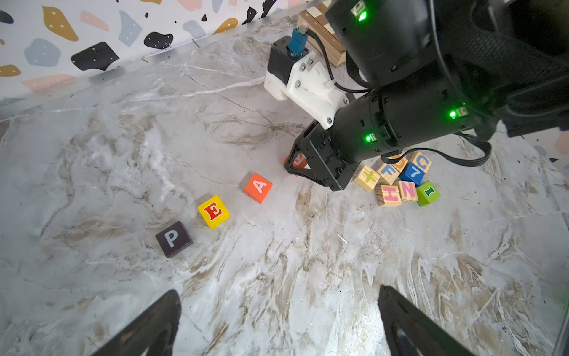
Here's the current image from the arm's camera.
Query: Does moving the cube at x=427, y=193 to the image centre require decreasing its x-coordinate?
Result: Yes.
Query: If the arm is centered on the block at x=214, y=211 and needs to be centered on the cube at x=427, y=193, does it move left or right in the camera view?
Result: Right.
